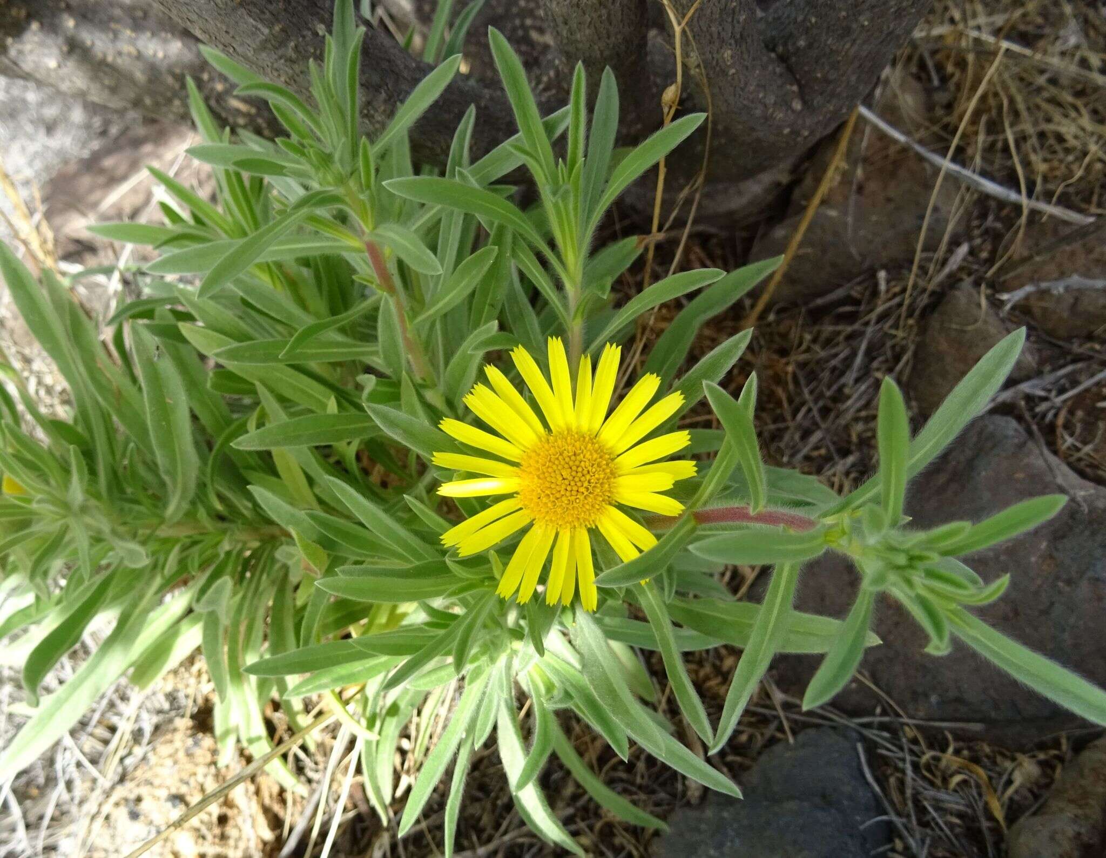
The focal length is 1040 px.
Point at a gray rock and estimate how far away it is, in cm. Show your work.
Position in the image: (865, 204)
Edges: (783, 302), (929, 103)
Span in the image = sqrt((929 - 783)**2 + (302 - 103)**2) = 247 px
Actual span ~ 6.0 cm
Depth = focal length * actual span / span in the image = 1040 * 6.0 / 247 = 25.3 cm
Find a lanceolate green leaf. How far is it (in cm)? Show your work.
Position in the image: (746, 621)
Edges: (668, 610), (878, 641)
Span in the image = sqrt((878 - 668)**2 + (641 - 610)**2) = 212 px
Actual span ~ 3.7 cm
Depth = focal length * actual span / span in the image = 1040 * 3.7 / 212 = 18.2 cm
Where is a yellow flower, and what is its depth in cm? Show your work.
Position in the image: (564, 470)
Edges: (498, 592), (619, 349)
Span in the image = sqrt((619 - 498)**2 + (592 - 349)**2) = 271 px
Actual span ~ 4.3 cm
Depth = focal length * actual span / span in the image = 1040 * 4.3 / 271 = 16.5 cm
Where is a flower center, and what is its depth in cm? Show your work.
Position in the image: (566, 480)
Edges: (535, 521), (597, 441)
Span in the image = sqrt((597 - 535)**2 + (521 - 441)**2) = 101 px
Actual span ~ 1.6 cm
Depth = focal length * actual span / span in the image = 1040 * 1.6 / 101 = 16.5 cm
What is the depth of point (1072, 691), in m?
0.135
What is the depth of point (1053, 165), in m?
0.242
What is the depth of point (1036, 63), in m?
0.247
